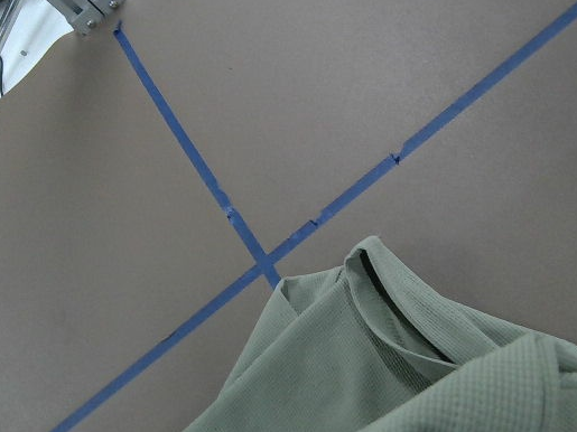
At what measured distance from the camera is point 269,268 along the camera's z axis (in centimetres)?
39.0

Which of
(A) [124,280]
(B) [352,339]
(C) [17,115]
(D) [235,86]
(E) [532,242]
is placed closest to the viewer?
(E) [532,242]

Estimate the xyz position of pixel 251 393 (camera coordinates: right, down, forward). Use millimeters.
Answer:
(-25, 122, 358)

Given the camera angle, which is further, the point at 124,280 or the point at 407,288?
the point at 124,280

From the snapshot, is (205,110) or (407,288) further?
(205,110)

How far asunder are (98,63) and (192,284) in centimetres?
30.2

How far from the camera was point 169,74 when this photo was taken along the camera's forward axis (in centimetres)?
51.8

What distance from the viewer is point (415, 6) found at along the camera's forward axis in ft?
1.390

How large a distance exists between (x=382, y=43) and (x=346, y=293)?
211 mm

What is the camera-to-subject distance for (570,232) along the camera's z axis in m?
0.310

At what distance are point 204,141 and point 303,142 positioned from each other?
98mm

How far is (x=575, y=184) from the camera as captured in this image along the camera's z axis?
0.319 metres

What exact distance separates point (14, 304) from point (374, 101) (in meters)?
0.373

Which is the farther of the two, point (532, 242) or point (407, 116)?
point (407, 116)

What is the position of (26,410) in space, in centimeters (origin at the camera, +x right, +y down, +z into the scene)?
(-21.6, 16.0, 43.7)

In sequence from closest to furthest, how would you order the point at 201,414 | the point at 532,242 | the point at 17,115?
the point at 532,242 → the point at 201,414 → the point at 17,115

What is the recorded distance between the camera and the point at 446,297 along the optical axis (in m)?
0.327

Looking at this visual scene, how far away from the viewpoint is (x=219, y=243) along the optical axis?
416 millimetres

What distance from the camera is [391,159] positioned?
380mm

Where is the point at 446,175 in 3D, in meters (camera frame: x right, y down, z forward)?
(0.111, -0.029, 0.358)

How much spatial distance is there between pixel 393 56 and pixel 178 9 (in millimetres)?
257

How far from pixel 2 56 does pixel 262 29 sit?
0.586 meters

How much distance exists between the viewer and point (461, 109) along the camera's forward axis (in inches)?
14.65
